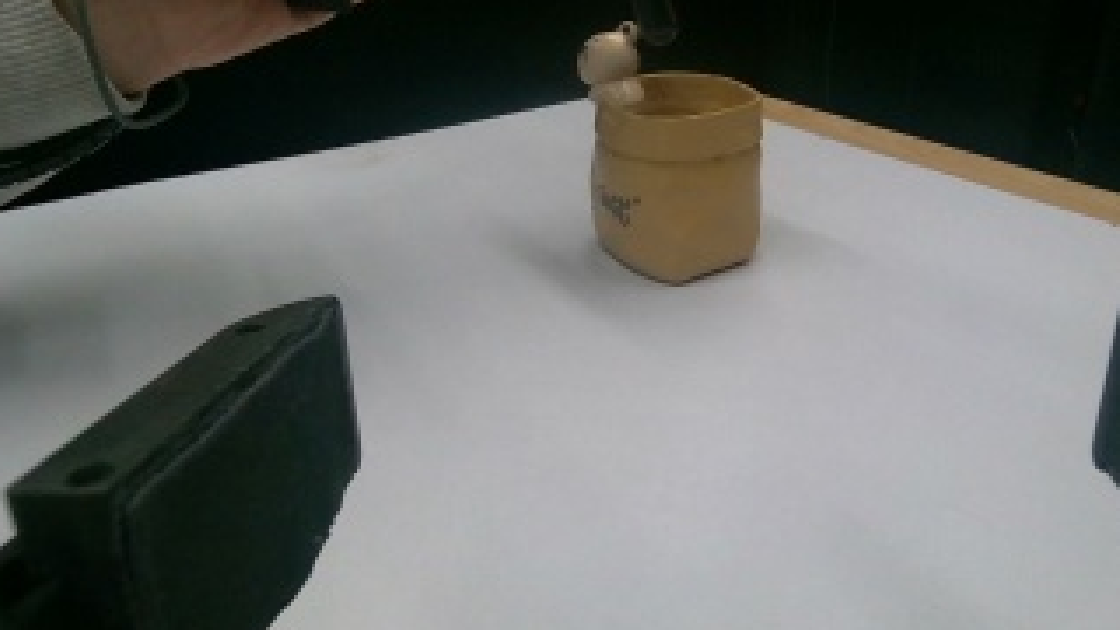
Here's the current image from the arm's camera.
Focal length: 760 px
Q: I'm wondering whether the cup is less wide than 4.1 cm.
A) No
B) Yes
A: A
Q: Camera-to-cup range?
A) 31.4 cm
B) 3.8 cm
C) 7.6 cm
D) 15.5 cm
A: A
